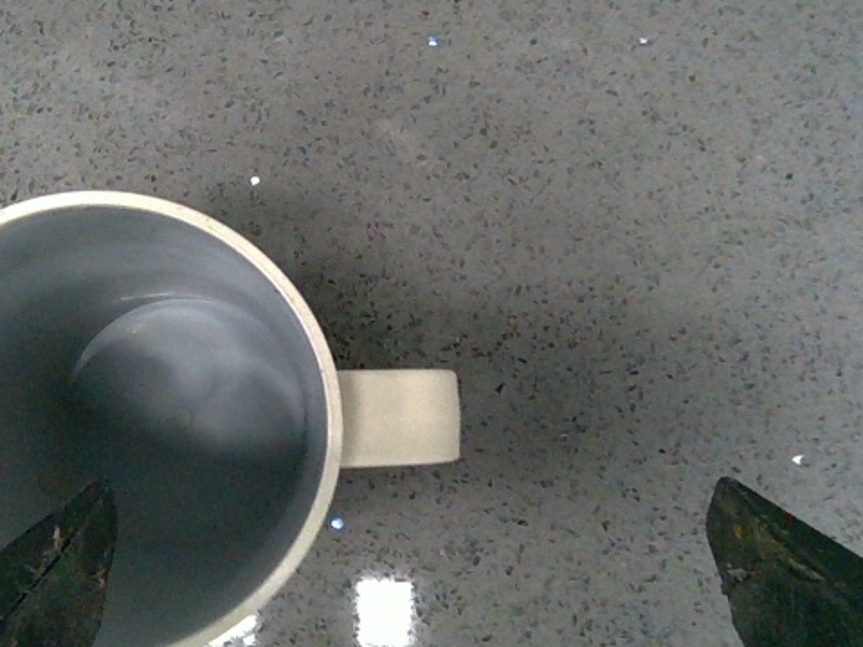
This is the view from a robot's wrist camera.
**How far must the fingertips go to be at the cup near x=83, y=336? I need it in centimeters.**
About 13.2 cm

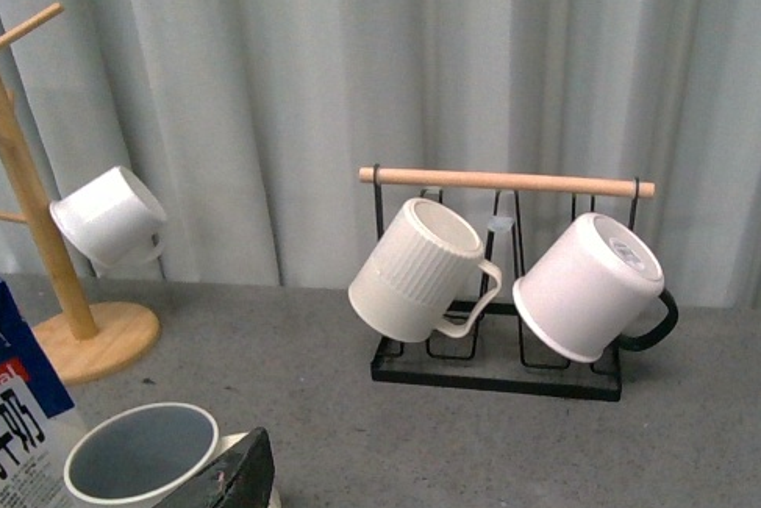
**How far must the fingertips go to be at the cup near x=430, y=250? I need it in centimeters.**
About 38.5 cm

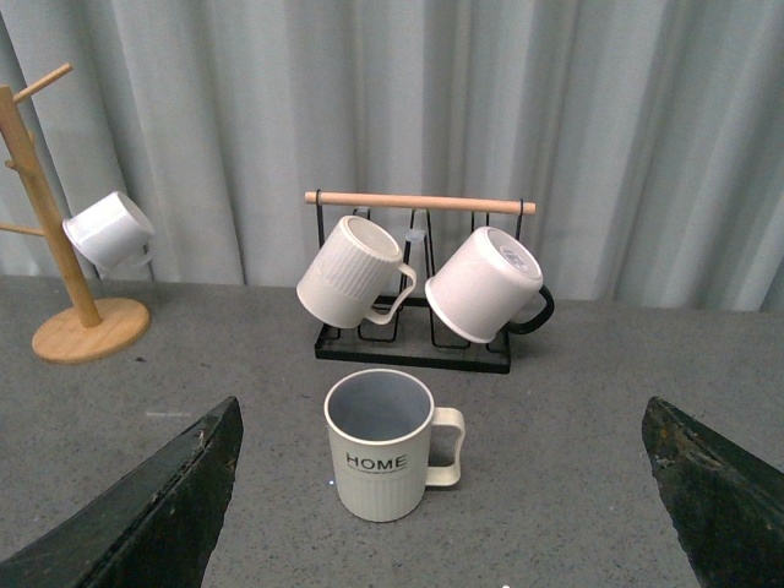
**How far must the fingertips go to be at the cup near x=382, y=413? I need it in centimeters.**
About 33.6 cm

